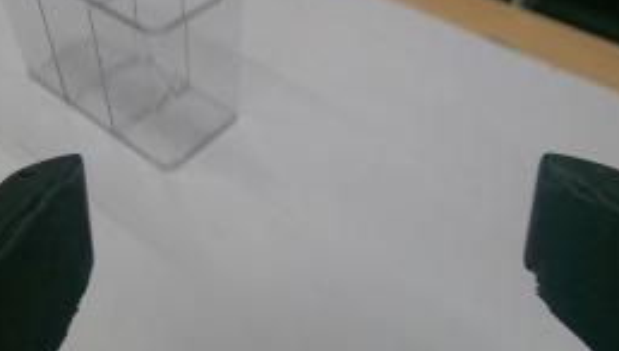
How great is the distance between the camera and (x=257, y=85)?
1.066 feet

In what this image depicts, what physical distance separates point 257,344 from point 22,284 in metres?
0.162

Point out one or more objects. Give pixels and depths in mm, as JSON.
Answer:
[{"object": "box", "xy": [113, 10], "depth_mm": 212}]

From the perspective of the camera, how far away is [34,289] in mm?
68

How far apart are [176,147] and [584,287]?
0.733 feet

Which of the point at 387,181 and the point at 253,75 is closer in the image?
the point at 387,181

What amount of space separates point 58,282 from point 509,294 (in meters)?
0.220

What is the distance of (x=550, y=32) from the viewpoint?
442mm

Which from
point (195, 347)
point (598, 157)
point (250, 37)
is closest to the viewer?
point (195, 347)

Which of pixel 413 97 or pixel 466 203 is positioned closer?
pixel 466 203

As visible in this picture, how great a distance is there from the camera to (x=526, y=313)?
0.244 metres

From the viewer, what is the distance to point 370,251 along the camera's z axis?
0.255 metres

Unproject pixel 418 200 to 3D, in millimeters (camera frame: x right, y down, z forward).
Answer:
(56, 13, 279)

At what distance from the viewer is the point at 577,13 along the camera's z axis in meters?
1.785

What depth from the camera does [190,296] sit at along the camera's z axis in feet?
0.745

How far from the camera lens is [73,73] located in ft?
0.873

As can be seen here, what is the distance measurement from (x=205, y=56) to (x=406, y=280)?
139mm

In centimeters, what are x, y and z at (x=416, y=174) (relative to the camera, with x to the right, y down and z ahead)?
(5.7, -0.1, 29.2)
